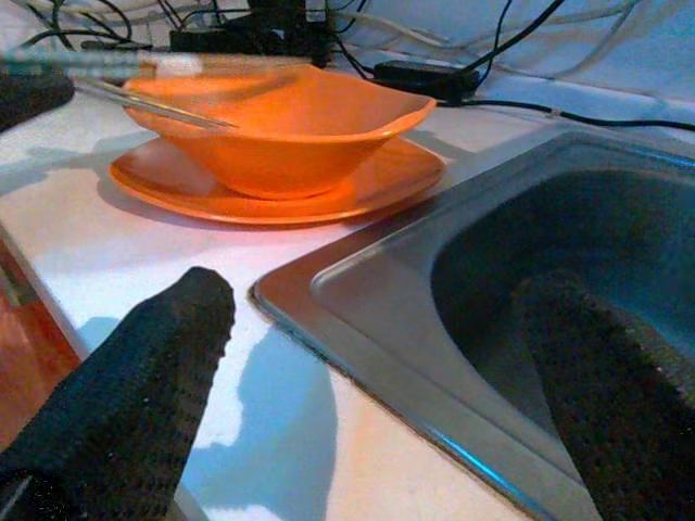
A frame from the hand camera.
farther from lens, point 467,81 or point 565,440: Point 467,81
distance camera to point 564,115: 497 millimeters
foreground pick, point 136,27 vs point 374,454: Point 374,454
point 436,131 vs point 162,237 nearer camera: Point 162,237
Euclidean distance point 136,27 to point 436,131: 540 millimeters
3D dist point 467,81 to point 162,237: 434 millimeters
